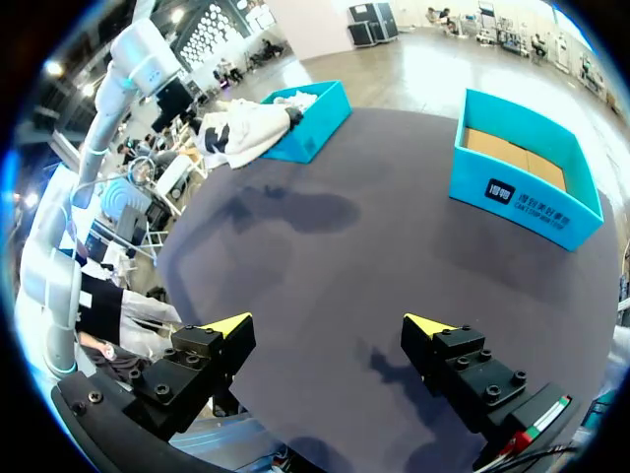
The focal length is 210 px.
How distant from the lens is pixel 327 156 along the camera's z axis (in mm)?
584

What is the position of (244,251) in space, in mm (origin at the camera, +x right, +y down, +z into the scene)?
(-230, 26, 534)

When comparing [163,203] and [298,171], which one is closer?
[298,171]

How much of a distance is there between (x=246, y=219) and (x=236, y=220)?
4.5 centimetres

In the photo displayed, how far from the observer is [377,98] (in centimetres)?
203.4

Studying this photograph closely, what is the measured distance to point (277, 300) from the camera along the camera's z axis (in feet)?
1.43

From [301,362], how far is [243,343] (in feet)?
1.05

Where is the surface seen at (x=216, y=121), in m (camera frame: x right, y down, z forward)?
(-0.203, -0.216, 0.286)

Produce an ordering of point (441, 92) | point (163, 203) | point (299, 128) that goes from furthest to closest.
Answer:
point (163, 203), point (441, 92), point (299, 128)

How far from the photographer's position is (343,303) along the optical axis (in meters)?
0.38

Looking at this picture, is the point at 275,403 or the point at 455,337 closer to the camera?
the point at 455,337

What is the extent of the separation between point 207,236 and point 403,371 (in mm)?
696

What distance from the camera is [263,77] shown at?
4.43m

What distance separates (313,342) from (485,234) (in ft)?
1.34

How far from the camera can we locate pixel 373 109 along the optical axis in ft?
2.06

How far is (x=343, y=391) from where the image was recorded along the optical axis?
0.30 metres

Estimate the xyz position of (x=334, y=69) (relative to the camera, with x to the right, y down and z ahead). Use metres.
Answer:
(0.102, -3.343, 2.981)

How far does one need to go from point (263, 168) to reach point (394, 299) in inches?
23.73

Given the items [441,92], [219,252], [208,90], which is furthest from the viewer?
[208,90]

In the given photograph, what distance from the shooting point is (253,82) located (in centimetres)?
453.6

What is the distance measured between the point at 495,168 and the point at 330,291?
38.9cm

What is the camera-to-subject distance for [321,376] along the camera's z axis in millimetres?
331

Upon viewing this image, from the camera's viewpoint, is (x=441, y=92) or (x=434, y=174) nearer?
(x=434, y=174)
